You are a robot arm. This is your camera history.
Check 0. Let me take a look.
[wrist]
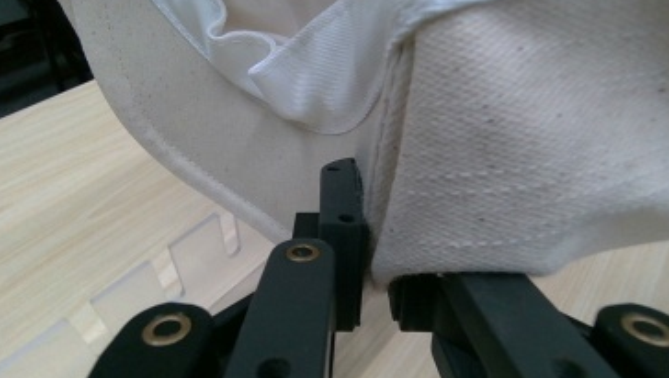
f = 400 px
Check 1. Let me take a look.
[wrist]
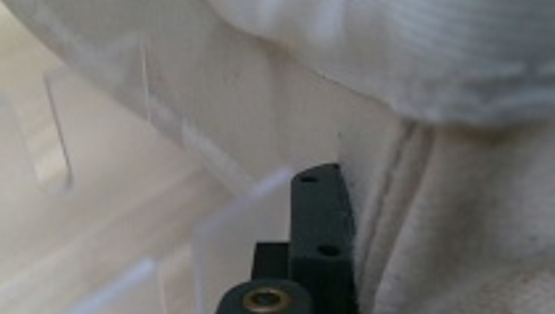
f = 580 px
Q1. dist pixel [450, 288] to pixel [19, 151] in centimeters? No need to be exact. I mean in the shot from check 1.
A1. 13cm

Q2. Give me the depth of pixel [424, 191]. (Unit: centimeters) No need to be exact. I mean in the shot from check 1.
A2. 7cm

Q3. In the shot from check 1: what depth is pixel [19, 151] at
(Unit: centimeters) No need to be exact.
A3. 16cm

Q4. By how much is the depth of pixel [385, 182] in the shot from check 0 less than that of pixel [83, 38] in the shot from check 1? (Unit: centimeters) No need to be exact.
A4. 10cm

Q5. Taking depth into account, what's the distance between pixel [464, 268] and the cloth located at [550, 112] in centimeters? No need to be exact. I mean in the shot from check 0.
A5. 3cm

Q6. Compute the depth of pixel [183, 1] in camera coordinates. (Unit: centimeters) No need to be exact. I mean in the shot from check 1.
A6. 14cm

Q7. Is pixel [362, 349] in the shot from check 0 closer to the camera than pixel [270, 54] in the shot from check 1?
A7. nope

